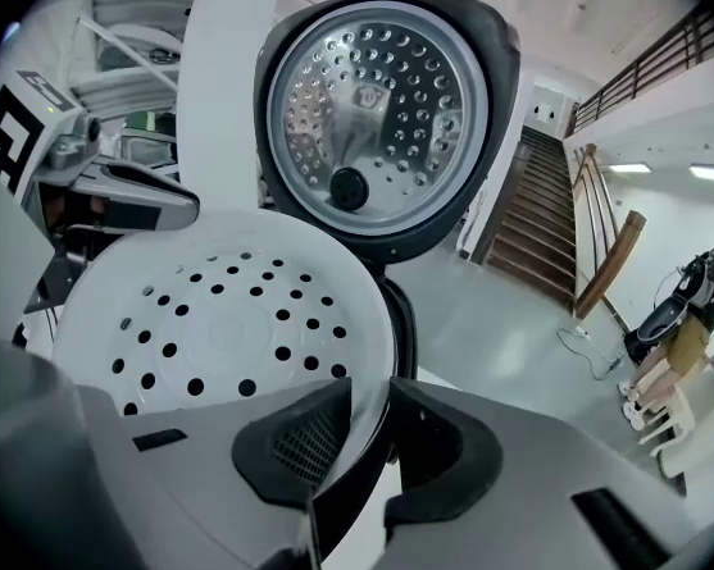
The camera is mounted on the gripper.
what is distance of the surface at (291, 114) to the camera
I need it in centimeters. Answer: 16.9 centimeters
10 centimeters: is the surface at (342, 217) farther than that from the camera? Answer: yes
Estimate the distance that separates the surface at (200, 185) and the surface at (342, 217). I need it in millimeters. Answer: 648 millimeters
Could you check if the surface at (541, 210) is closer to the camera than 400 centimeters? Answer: yes
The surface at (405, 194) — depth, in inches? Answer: 6.7 inches
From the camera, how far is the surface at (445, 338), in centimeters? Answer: 117.7 centimeters
